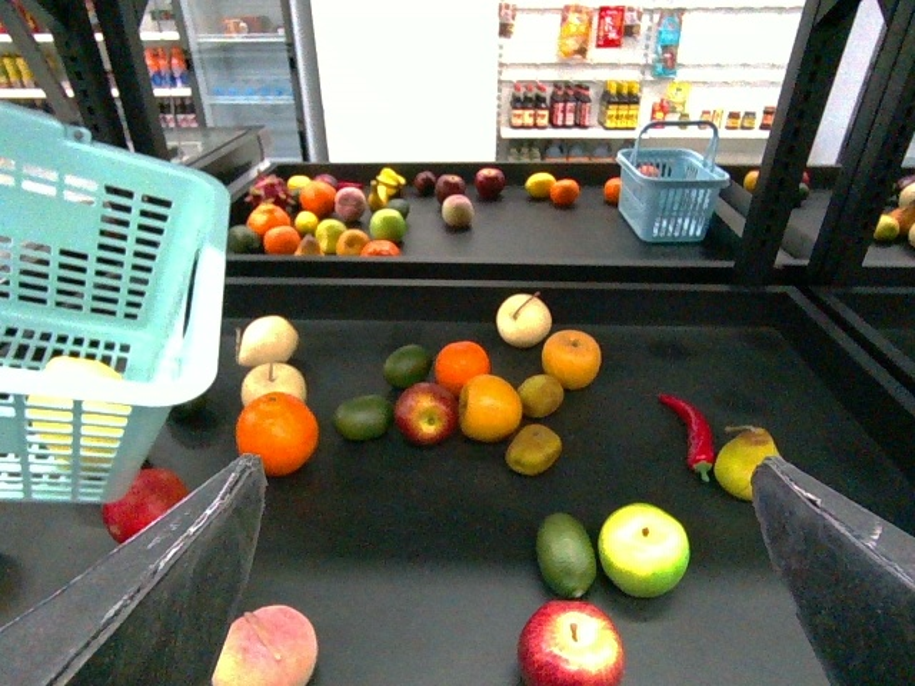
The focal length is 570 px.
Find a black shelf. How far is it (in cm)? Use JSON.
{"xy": [431, 573], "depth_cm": 58.9}
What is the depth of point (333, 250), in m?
1.364
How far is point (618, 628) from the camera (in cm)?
53.2
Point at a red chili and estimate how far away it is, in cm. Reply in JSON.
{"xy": [698, 435], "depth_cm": 73.9}
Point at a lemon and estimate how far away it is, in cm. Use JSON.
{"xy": [744, 460], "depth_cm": 65.7}
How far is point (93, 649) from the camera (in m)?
0.061
